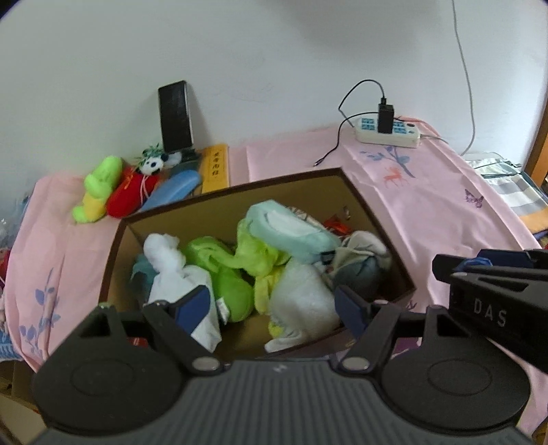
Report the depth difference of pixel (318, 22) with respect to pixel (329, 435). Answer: ~39.4 centimetres
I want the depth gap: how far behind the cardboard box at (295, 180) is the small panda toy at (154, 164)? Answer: ~16.6 centimetres
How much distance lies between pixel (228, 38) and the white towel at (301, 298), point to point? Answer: ~53.1 centimetres
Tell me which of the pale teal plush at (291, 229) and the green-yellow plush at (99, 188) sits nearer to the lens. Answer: the pale teal plush
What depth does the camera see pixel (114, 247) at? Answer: ~27.0 centimetres
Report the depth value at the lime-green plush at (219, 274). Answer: ~27.9 centimetres
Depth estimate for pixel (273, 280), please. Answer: ~27.2 centimetres
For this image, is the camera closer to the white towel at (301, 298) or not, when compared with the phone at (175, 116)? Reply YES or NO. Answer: YES
